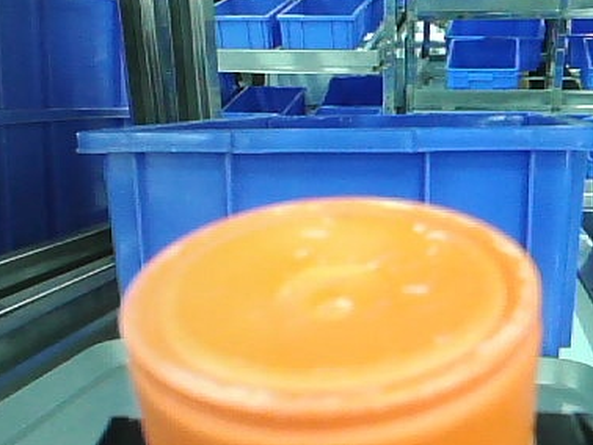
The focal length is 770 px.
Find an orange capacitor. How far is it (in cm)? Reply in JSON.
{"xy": [334, 376], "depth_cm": 7.1}
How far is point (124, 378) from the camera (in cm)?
53.8
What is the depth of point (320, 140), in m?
0.512
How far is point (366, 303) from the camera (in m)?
0.082
